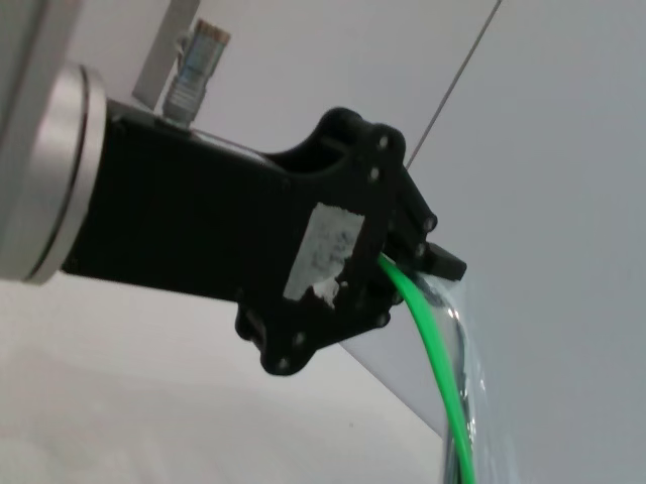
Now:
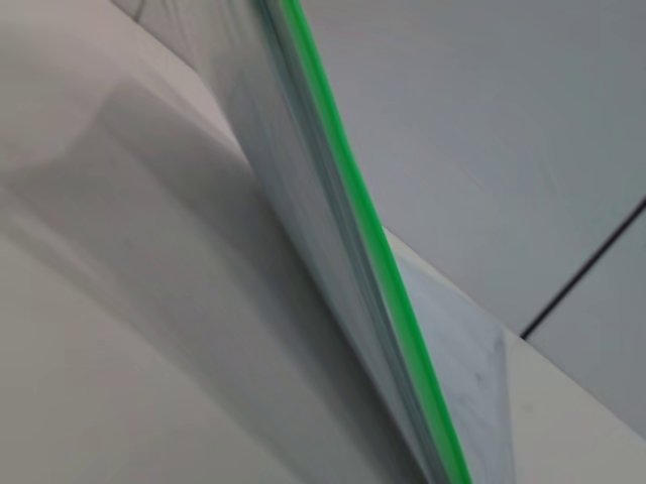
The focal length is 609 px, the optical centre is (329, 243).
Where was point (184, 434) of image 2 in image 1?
out of view
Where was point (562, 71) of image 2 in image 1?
out of view
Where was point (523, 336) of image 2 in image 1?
out of view
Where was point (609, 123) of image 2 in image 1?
out of view
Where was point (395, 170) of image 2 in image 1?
out of view
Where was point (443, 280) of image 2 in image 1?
out of view
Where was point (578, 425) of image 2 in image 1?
out of view
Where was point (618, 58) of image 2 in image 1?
out of view
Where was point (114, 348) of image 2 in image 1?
out of view
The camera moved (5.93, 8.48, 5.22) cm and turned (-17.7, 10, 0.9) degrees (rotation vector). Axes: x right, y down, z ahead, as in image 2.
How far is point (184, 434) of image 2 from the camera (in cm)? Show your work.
Same point in image 1: out of view, so can't triangulate
Depth ≈ 20.3 cm
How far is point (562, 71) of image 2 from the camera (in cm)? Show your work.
Same point in image 1: out of view, so can't triangulate
Depth ≈ 36.3 cm
